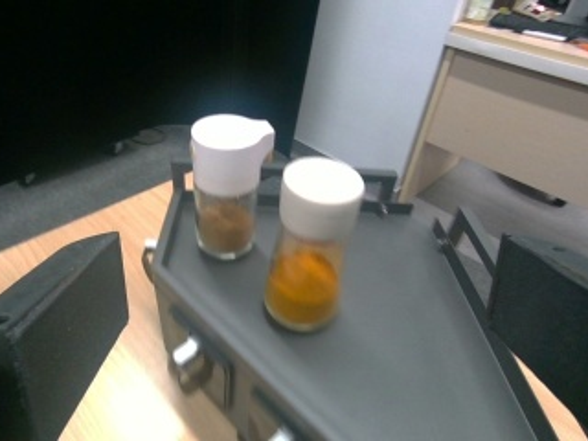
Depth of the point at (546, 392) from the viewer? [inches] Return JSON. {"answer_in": 18.8}
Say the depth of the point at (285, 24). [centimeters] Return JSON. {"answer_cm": 162.7}
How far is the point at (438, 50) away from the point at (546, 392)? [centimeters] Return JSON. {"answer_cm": 127.9}
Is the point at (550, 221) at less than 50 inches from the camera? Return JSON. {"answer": false}
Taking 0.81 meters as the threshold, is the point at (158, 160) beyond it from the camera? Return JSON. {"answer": true}
